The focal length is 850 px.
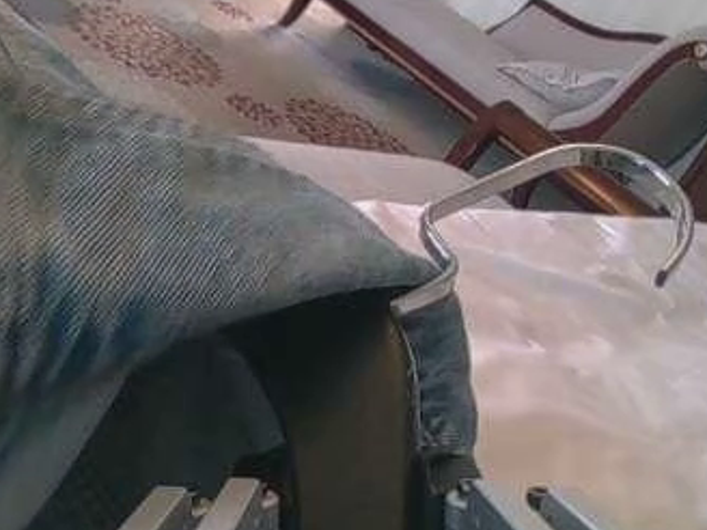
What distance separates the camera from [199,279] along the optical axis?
0.610 ft

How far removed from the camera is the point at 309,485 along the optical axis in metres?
0.187

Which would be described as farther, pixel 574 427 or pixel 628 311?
pixel 628 311

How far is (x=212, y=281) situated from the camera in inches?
7.41

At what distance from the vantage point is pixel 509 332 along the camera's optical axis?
29.99 inches

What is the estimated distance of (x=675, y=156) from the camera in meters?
3.254

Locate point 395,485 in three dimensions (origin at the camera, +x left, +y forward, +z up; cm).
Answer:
(-0.9, 19.1, -5.0)

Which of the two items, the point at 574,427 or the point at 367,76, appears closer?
the point at 574,427

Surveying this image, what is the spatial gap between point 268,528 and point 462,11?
4.180 meters

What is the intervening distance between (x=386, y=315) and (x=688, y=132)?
3236 mm

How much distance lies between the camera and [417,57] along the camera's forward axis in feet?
11.251

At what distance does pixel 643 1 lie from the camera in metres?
3.556

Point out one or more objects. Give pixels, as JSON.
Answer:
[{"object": "black clothes hanger", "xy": [352, 373]}]

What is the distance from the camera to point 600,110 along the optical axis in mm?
2937

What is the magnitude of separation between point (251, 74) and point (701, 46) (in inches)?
60.56

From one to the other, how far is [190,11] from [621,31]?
1.802 metres

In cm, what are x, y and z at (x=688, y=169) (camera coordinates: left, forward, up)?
(-116.3, 299.7, 33.4)

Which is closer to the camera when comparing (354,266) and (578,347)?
(354,266)
